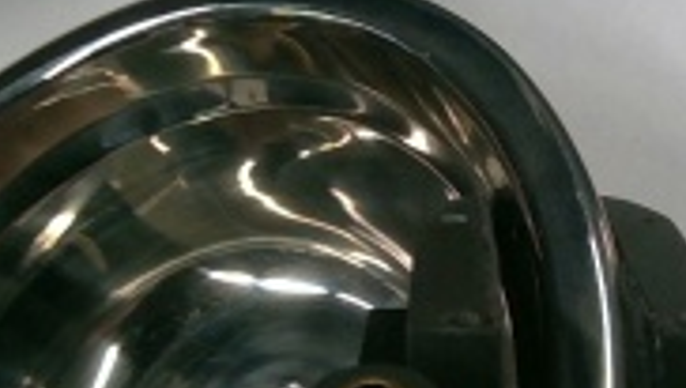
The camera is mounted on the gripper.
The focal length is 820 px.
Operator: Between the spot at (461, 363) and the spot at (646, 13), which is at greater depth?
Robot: the spot at (646, 13)
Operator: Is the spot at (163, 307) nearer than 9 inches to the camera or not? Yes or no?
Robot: yes
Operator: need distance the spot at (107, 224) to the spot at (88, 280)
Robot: ~0.5 inches
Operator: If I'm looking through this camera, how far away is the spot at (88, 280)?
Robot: ~6.3 inches
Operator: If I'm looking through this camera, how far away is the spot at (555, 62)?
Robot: ~6.0 inches
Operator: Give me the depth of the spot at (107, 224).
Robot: ~6.3 inches
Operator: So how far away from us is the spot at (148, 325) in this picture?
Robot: ~6.3 inches
